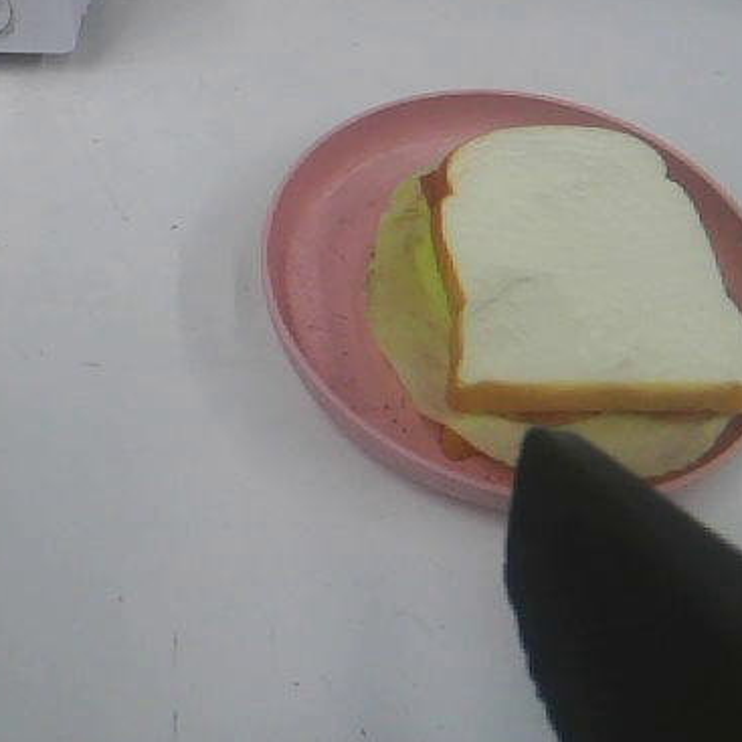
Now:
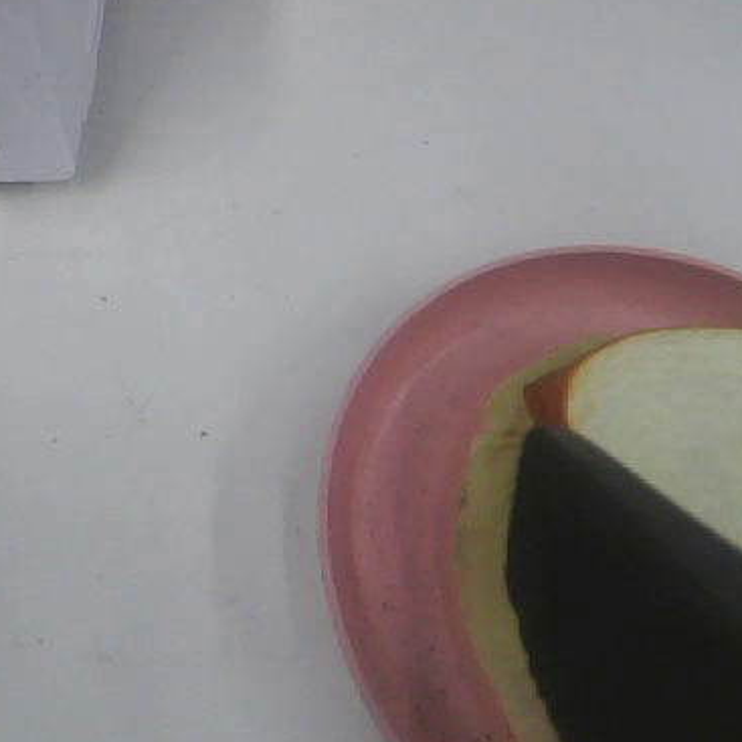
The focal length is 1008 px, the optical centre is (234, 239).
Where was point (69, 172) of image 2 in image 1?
[71, 46]
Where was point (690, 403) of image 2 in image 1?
[538, 167]
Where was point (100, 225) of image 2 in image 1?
[93, 93]
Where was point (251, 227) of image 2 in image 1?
[214, 96]
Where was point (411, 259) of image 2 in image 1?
[340, 118]
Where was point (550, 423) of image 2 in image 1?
[437, 188]
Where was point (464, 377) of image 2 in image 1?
[377, 184]
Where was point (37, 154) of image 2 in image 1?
[47, 25]
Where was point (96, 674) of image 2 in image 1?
[84, 376]
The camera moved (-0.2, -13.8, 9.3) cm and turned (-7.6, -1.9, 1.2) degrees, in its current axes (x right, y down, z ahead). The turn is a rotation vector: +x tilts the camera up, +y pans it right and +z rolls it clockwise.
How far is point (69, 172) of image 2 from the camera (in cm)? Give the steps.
In image 1: (71, 46)
Lens distortion: small
Corrected for the turn = (71, 46) rotated by (7.6, 1.9, -1.2) degrees = (95, -92)
Disparity in y = -92 - 172 = -264 px
Pixels from centre = -92 - 239 = -331 px
Depth = (focal length * move down - pixels from centre * move ahead) / disparity = (1008 * (-13.8) - (-331) * 9.3) / (-264) = (-13910.4 - (-3078.3)) / (-264) = -10832.1 / (-264) = 41.0 cm
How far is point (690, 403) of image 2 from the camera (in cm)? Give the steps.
In image 1: (538, 167)
Lens distortion: small
Corrected for the turn = (538, 167) rotated by (7.6, 1.9, -1.2) degrees = (578, 22)
Disparity in y = 22 - 403 = -381 px
Pixels from centre = 22 - 239 = -217 px
Depth = (focal length * move down - pixels from centre * move ahead) / disparity = (1008 * (-13.8) - (-217) * 9.3) / (-381) = (-13910.4 - (-2018.1)) / (-381) = -11892.3 / (-381) = 31.2 cm
